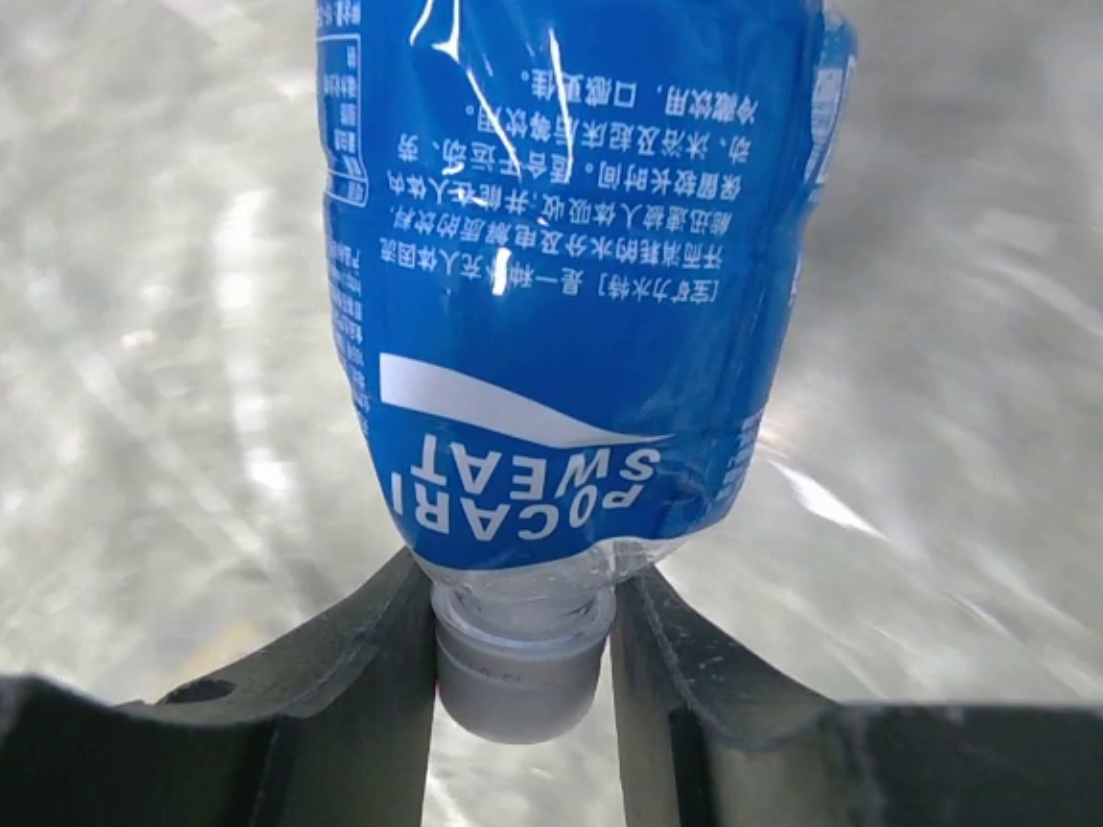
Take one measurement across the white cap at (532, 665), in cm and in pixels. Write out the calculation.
Actual size ≈ 2.6 cm
Opposite edges: (438, 664), (599, 667)
Apparent size = sqrt((599 - 438)^2 + (667 - 664)^2) = 161 px
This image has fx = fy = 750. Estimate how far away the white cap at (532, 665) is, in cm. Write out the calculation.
Distance from the camera = focal length * actual size / apparent size = 750 * 2.6 / 161 = 12.1 cm
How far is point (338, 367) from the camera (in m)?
0.238
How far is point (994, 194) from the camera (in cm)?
18.8
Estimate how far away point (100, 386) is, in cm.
25.7
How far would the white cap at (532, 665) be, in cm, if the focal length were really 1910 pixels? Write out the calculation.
Distance from the camera = focal length * actual size / apparent size = 1910 * 2.6 / 161 = 30.8 cm
